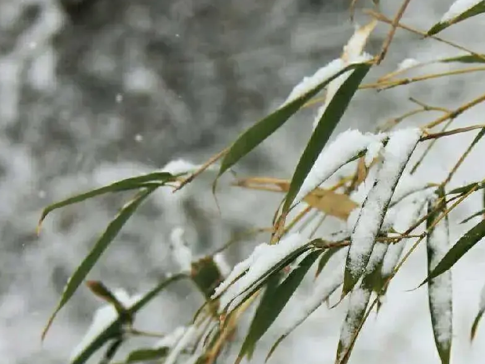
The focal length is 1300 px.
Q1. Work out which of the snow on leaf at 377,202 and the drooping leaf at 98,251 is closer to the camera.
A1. The snow on leaf.

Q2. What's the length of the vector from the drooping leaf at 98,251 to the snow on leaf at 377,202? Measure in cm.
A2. 20.9 cm.

